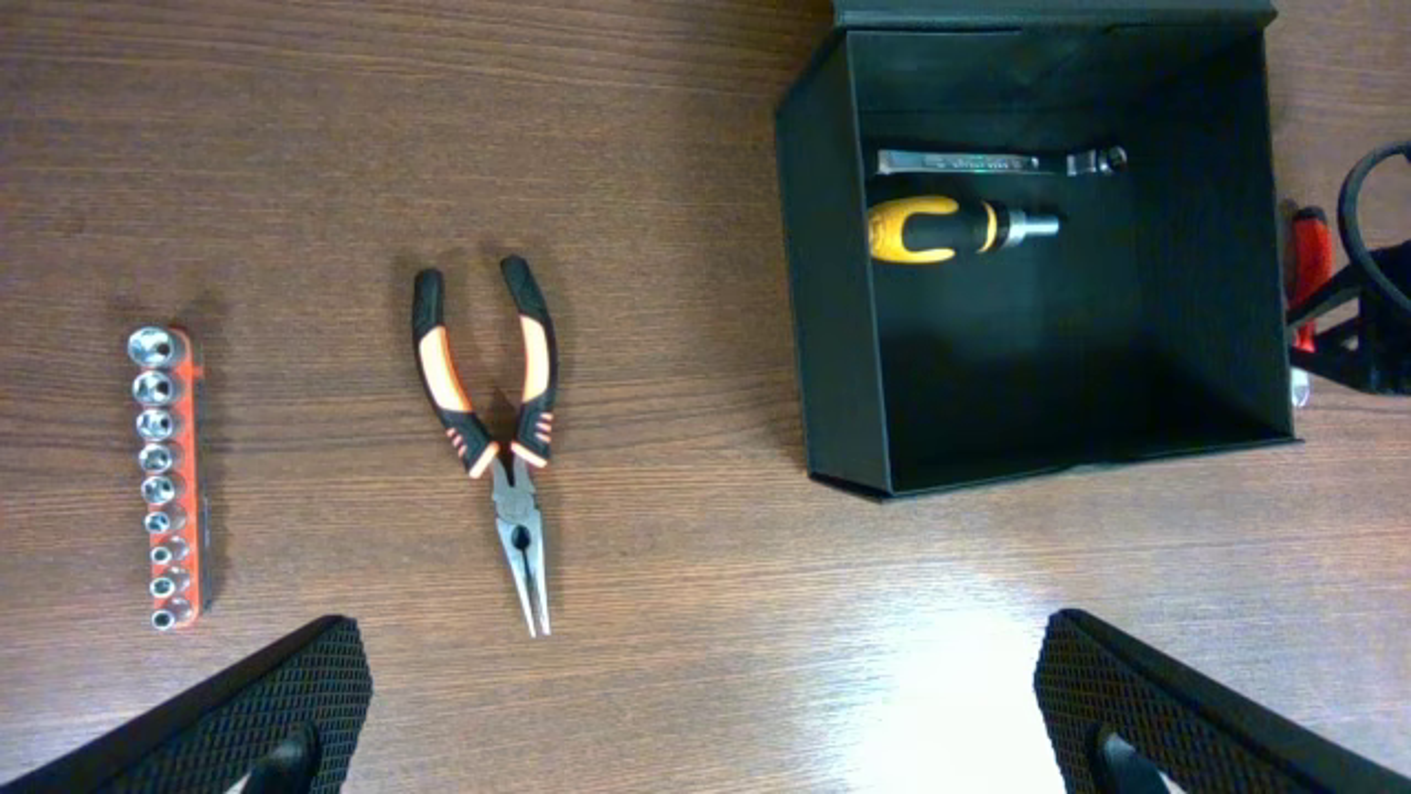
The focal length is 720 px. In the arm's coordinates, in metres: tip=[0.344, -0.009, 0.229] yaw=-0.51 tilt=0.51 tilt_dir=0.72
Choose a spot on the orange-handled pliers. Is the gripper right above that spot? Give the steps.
Orange-handled pliers: at (481, 455)
Where the gripper would land: (610, 482)
Error right in the picture: about -0.056 m
Error up in the picture: about 0.014 m
Picture right, in the arm's axes = (cos(yaw), sin(yaw)) = (cos(-0.51), sin(-0.51)) = (0.873, -0.488)
Picture up, in the arm's axes = (-sin(yaw), cos(yaw)) = (0.488, 0.873)
Move = error right * picture right + error up * picture up = -0.056 * (0.873, -0.488) + 0.014 * (0.488, 0.873) = (-0.042, 0.040) m
Goal = tip + move = (0.344, -0.009) + (-0.042, 0.040) = (0.302, 0.031) m
Length of the move = sqrt((-0.042)^2 + 0.040^2) = 0.058 m
Lined up (within 0.02 m)? 0.058 >= 0.02, so no
